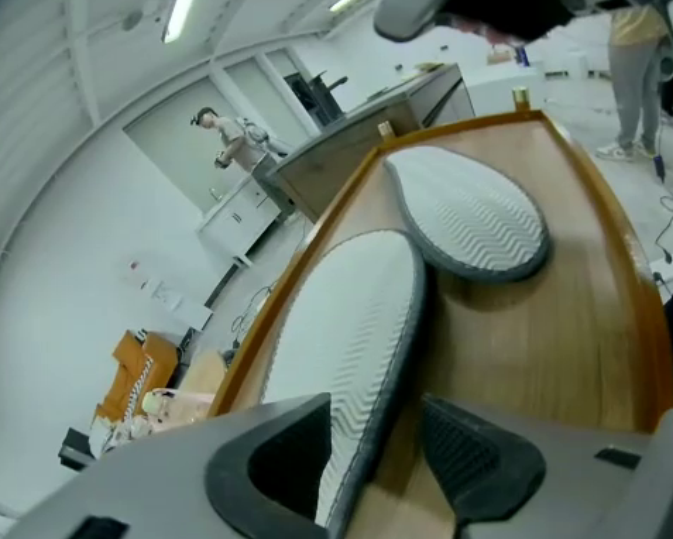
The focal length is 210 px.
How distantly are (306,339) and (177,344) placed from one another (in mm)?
3204

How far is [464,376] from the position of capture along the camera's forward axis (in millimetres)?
89

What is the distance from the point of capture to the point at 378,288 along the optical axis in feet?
0.437

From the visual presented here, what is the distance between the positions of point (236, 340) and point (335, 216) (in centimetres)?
172.3

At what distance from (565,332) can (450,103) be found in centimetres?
70.4

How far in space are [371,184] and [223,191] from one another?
3235 mm

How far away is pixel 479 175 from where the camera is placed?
0.529ft

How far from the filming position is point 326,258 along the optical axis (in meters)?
0.187

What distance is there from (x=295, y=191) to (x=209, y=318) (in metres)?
2.466

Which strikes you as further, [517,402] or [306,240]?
[306,240]

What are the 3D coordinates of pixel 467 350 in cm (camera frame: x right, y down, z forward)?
(7.0, 4.3, 9.6)

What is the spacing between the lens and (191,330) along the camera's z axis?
2.558 m

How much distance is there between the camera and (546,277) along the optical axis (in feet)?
0.292

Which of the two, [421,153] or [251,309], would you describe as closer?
[421,153]

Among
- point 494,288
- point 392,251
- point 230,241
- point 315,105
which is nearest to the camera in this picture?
point 494,288

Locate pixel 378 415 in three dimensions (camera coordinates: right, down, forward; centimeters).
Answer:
(1.8, 6.9, 8.5)

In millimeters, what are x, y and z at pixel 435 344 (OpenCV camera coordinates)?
(56, 43, 109)

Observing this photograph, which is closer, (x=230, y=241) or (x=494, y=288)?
(x=494, y=288)

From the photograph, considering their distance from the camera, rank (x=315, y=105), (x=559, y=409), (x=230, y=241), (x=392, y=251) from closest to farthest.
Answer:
(x=559, y=409), (x=392, y=251), (x=230, y=241), (x=315, y=105)

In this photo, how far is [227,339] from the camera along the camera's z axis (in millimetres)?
1806

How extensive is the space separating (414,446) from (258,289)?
209.6cm

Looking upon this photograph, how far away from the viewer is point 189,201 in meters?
2.546

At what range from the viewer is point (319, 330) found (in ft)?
0.449
